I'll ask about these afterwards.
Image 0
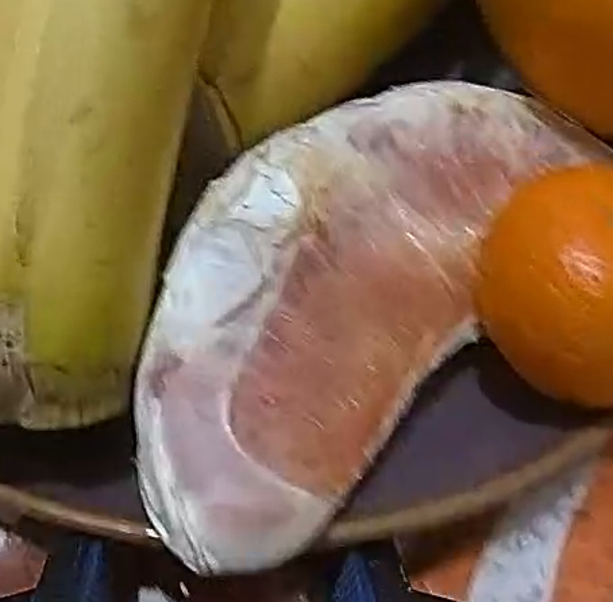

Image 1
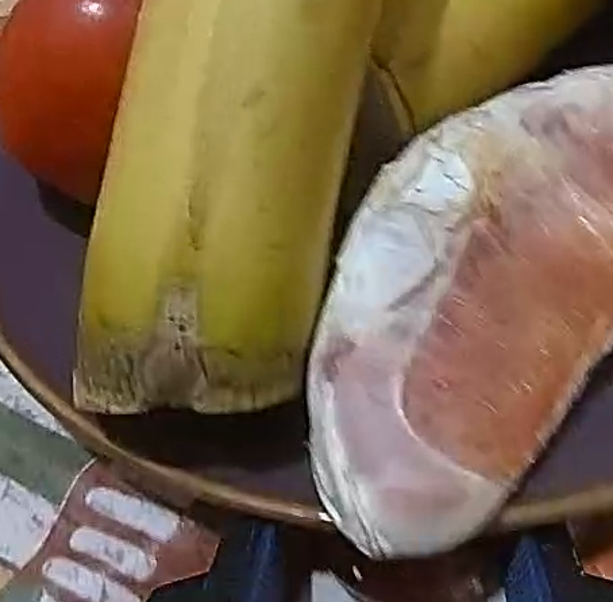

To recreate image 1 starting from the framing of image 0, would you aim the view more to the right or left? Left
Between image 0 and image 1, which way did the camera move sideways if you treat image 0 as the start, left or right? Left
